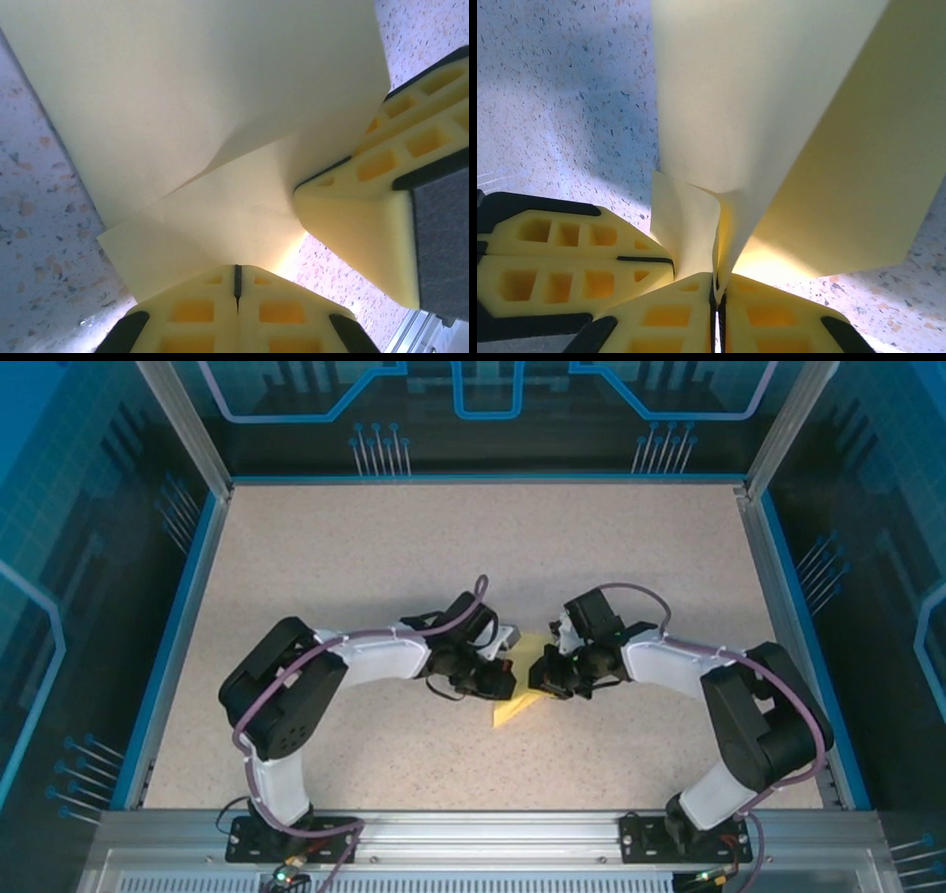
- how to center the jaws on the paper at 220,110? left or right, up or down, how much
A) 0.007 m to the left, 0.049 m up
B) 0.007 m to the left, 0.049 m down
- A) 0.007 m to the left, 0.049 m up
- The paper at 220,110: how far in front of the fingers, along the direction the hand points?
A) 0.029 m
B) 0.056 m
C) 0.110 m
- A) 0.029 m
